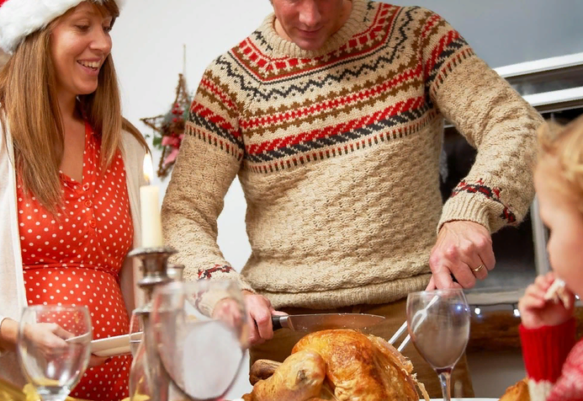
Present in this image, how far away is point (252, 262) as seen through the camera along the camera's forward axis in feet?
7.11

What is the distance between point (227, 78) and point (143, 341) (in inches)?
44.4

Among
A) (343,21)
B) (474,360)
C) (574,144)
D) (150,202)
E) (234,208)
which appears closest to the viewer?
(574,144)

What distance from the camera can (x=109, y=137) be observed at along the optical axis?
79.4 inches

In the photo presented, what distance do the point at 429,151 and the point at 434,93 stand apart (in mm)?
144

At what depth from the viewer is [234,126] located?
210cm

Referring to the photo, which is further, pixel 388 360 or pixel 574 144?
pixel 388 360

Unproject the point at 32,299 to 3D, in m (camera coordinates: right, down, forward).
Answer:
(-0.53, 0.20, 1.76)

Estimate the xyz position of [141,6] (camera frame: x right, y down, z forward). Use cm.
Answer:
(-63, -82, 367)

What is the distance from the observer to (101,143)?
6.62ft

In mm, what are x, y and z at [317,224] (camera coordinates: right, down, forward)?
(60, 56, 2026)

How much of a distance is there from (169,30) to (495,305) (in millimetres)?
1725

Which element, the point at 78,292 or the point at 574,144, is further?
the point at 78,292

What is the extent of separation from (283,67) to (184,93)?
4.65ft

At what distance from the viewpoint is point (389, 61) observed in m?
2.05

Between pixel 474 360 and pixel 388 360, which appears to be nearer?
pixel 388 360

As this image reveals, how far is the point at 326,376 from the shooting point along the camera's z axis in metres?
1.33

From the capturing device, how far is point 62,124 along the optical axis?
1966 millimetres

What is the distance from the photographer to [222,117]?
2.10 m

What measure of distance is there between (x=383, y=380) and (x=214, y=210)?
0.86m

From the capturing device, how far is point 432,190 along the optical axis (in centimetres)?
211

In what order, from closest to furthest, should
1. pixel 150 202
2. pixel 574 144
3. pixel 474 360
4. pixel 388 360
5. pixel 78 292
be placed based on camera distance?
1. pixel 574 144
2. pixel 150 202
3. pixel 388 360
4. pixel 78 292
5. pixel 474 360

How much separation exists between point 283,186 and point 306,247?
159mm
